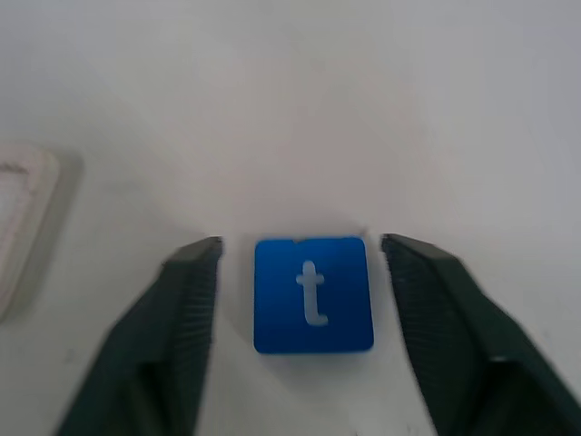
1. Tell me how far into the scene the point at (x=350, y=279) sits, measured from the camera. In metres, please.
0.10 m.
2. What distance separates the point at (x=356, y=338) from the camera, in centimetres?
10 cm.
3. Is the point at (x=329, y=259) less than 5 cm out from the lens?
No.
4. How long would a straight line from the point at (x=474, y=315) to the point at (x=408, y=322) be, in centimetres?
2 cm.
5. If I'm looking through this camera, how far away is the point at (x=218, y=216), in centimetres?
12 cm.
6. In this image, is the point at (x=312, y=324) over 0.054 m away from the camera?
Yes.
